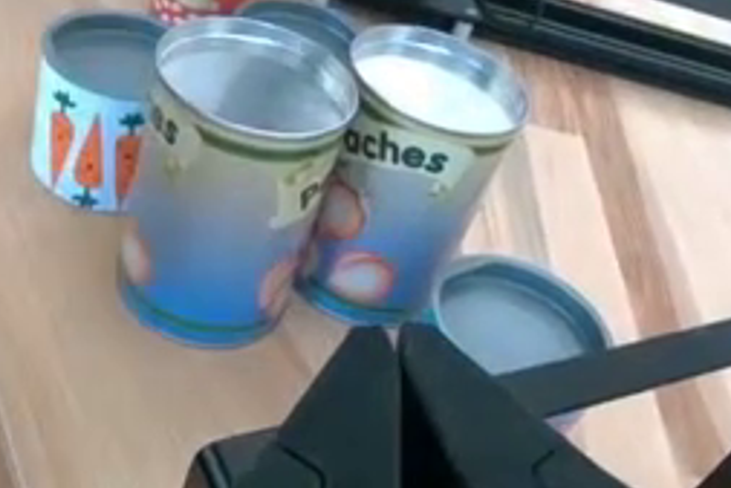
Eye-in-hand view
Q1. The blue-labelled can at 255,93, length end to end in centimetres?
A1. 11.5 cm.

Q2. How far should the jaws open to grab the blue-labelled can at 255,93 in centimetres?
A2. Around 5.9 cm, I'd say.

Q3. Need depth of the blue-labelled can at 255,93 from the camera. (Unit: centimetres)
A3. 29.8 cm from the camera.

